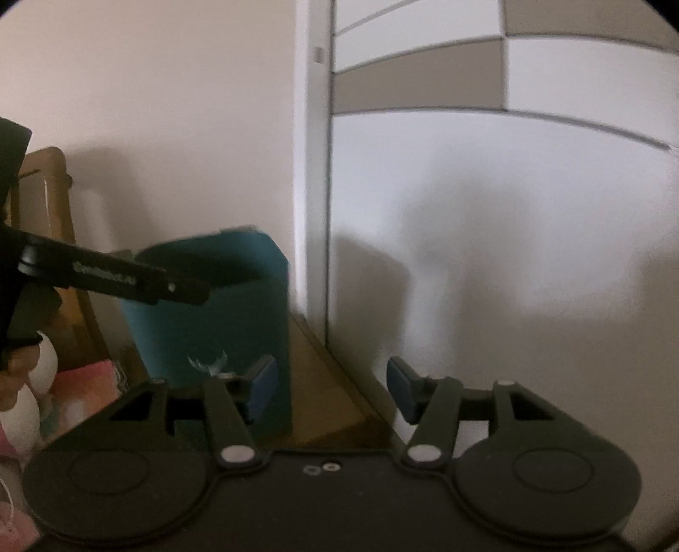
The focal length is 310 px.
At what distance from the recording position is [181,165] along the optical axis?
1.778 feet

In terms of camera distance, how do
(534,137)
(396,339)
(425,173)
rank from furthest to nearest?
1. (396,339)
2. (425,173)
3. (534,137)

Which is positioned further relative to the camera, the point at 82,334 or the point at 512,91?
the point at 82,334

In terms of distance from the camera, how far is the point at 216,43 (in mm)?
449

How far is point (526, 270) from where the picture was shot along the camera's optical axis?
10.93 inches

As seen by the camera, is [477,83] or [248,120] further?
[248,120]

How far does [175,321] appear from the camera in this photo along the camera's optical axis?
325 millimetres

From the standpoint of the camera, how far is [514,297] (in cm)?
29.7

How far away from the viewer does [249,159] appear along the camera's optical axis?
0.599 metres

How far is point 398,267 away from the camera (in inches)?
19.32

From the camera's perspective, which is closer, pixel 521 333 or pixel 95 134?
pixel 521 333

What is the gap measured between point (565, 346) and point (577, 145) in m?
0.193

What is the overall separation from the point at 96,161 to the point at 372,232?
57.2 centimetres

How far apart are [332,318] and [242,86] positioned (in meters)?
0.579

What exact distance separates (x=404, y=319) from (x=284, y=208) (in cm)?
37.2

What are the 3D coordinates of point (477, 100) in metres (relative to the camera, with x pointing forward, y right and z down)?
(0.277, 0.163, -0.219)

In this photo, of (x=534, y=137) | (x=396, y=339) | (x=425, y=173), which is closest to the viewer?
(x=534, y=137)

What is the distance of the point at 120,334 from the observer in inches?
24.45

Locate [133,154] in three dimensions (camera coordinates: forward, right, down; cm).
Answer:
(48.3, -39.9, -27.7)

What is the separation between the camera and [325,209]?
673 millimetres

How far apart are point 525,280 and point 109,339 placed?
820 millimetres

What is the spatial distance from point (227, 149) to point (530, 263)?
1.897ft

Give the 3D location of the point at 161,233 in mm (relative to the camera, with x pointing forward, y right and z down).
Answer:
(580, -365, -127)
